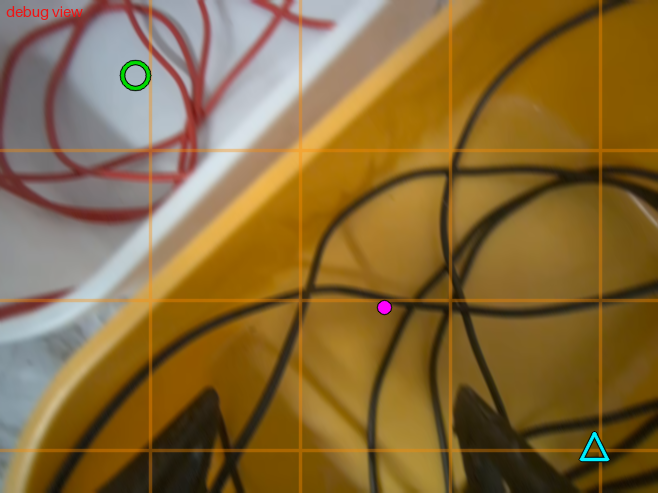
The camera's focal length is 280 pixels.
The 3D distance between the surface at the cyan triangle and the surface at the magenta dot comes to 10.5 centimetres.
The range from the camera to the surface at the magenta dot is 12.6 centimetres.
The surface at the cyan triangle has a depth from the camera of 11.7 centimetres.
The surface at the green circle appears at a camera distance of 14.5 centimetres.
